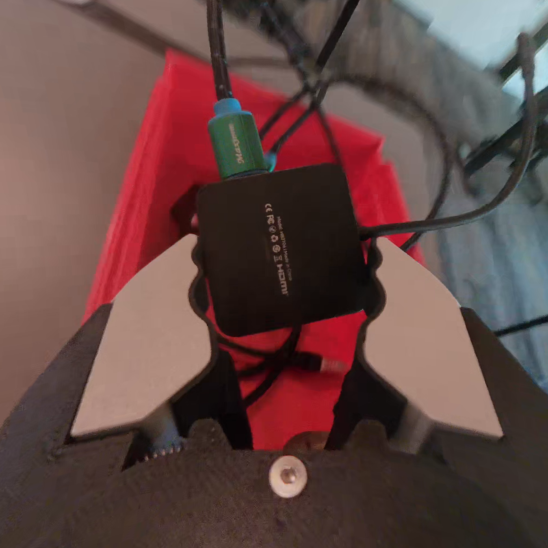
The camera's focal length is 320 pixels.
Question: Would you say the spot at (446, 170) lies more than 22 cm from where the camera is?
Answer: Yes

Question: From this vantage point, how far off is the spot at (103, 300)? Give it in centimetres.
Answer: Approximately 14.9 cm

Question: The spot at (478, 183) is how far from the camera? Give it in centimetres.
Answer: Approximately 219.0 cm

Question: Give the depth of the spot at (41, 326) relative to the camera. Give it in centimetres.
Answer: Approximately 22.2 cm

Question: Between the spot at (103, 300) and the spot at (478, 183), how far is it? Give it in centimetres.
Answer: Approximately 265.5 cm

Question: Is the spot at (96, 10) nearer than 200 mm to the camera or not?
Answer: No

